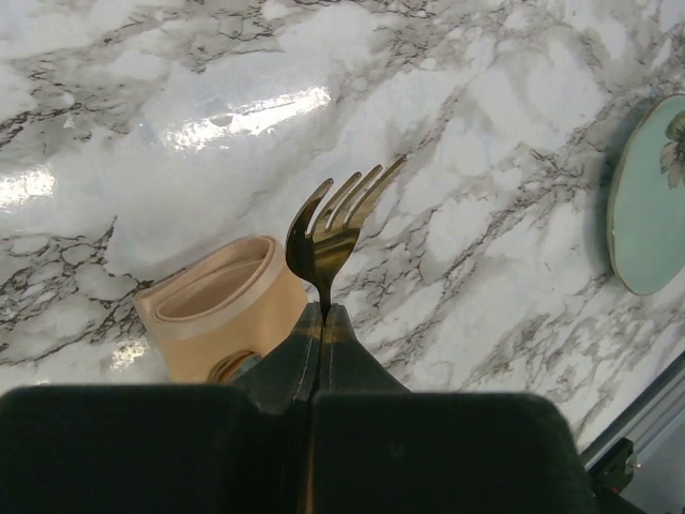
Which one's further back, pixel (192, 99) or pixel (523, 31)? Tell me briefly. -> Pixel (523, 31), I'd say.
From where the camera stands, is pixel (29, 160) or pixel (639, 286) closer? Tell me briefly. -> Closer: pixel (29, 160)
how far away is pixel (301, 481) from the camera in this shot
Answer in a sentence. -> The camera is 6.4cm from pixel (301, 481).
